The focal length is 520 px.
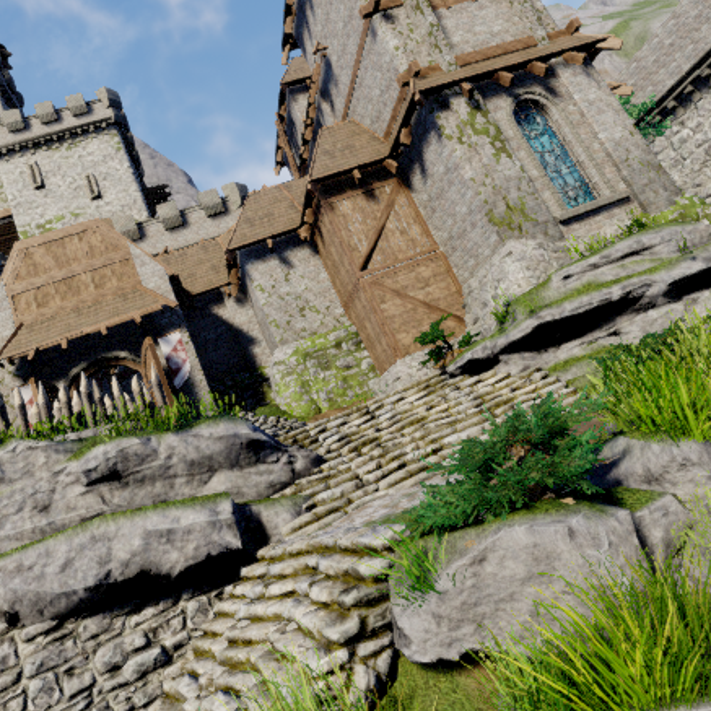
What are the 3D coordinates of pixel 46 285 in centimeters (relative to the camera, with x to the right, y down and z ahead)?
(-1117, -254, 1775)

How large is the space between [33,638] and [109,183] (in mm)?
39818

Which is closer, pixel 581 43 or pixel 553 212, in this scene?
pixel 553 212

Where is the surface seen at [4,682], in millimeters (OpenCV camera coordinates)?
(-5461, 5052, 7872)

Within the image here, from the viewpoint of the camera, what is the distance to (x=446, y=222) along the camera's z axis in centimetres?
1684

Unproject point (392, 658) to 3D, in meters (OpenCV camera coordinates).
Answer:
(0.35, 3.04, 5.47)

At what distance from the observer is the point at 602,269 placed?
12.9m

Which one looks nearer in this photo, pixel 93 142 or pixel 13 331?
pixel 13 331

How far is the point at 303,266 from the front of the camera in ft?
64.8

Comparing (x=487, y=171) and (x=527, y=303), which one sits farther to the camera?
(x=487, y=171)

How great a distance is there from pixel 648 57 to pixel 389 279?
19734 millimetres

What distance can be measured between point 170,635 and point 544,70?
17255 millimetres

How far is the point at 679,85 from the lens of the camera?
2517 cm

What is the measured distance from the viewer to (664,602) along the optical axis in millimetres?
3936

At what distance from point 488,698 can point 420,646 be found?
2.15 feet

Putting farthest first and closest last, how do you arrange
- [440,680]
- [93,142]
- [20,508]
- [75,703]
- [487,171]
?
[93,142] → [487,171] → [20,508] → [75,703] → [440,680]

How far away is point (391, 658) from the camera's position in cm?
542

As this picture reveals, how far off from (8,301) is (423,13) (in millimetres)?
16770

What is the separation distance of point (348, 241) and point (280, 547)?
10972 millimetres

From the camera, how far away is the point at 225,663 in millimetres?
7268

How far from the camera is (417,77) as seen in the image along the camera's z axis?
1555cm

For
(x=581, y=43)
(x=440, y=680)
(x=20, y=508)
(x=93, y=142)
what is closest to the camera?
(x=440, y=680)

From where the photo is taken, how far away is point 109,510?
9.33 m
